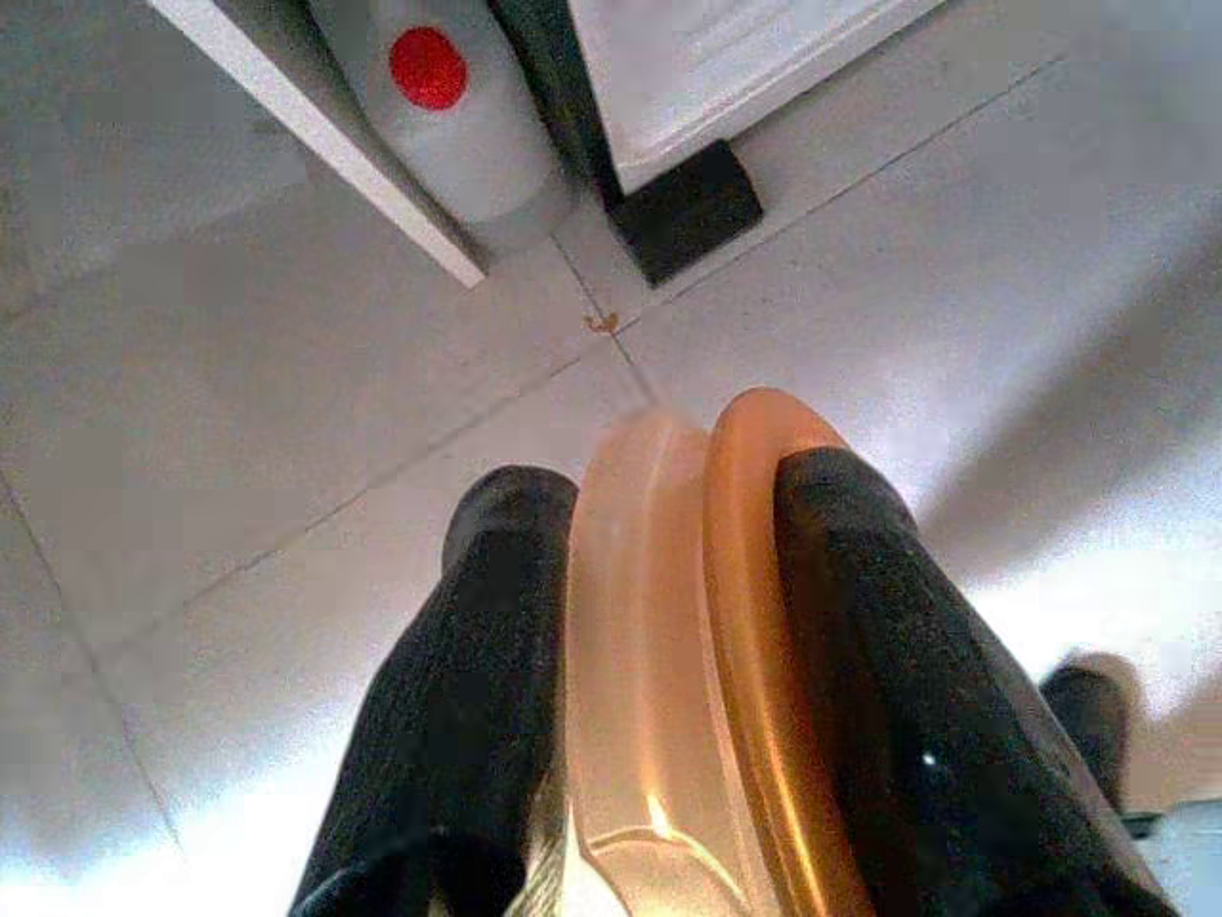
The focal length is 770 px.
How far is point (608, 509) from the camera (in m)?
0.09
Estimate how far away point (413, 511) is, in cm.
63.8
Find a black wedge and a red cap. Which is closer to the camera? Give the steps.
Black wedge: pixel (684, 209), depth ≈ 61.9 cm
Red cap: pixel (430, 75), depth ≈ 43.3 cm
Comparison: 43.3 < 61.9
Closer to the camera: red cap
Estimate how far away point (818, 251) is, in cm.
64.0
